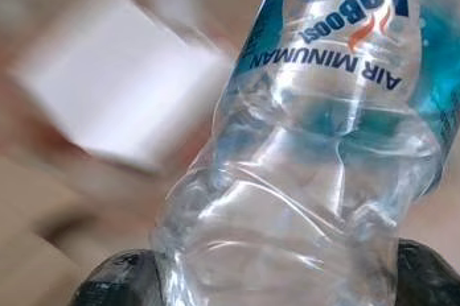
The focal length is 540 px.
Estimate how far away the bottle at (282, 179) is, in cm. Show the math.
Physical size ≈ 4.0 cm
Edge pixels: (202, 151), (399, 221)
Apparent size = √((399 − 202)² + (221 − 151)²) = 209 px
Distance = focal length × physical size ÷ apparent size = 540 × 4.0 ÷ 209 = 10.3 cm
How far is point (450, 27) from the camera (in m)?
0.10
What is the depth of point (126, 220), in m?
0.24
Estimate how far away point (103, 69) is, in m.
0.30
